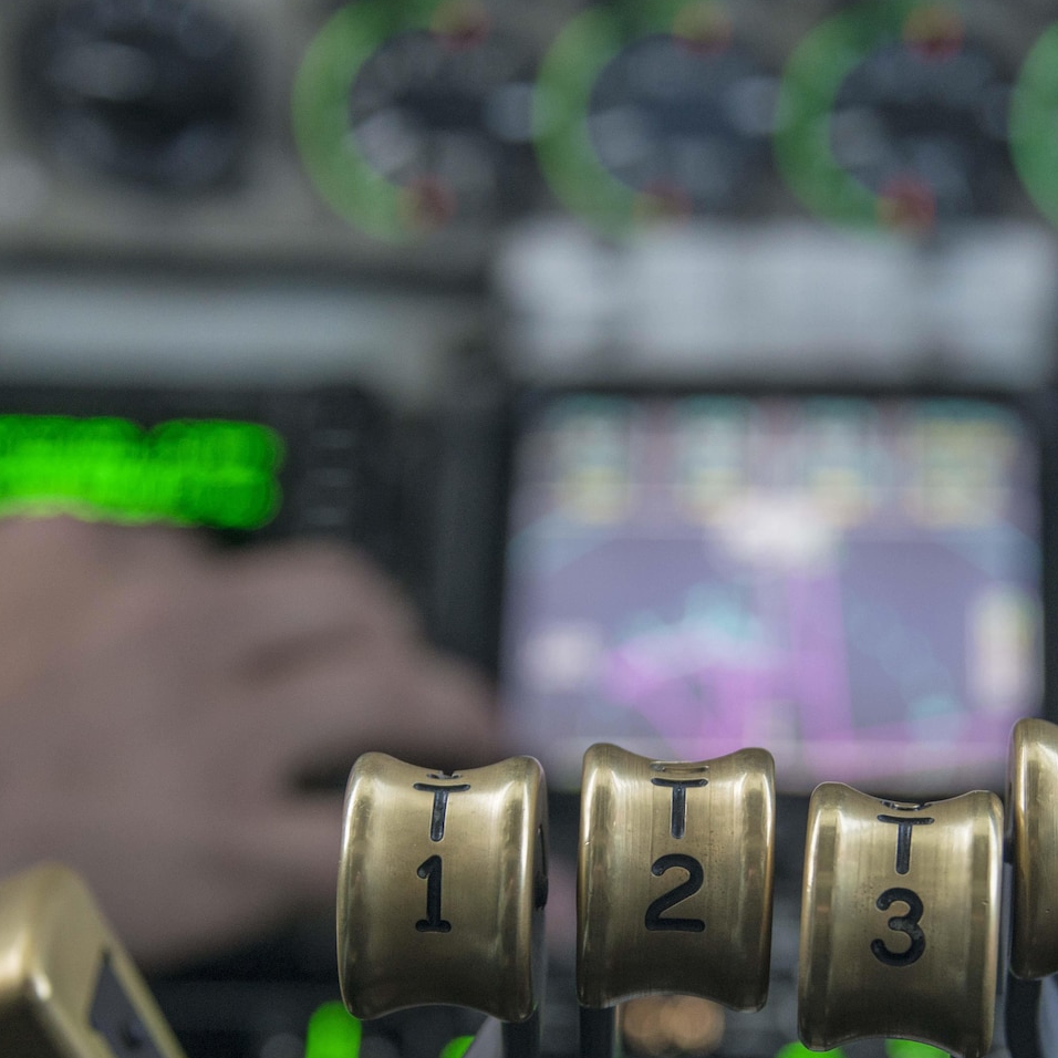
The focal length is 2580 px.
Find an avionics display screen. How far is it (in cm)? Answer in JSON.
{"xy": [778, 585], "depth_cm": 53.2}
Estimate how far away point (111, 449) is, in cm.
56.8
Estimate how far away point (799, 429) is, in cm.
54.5
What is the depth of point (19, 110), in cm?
60.9
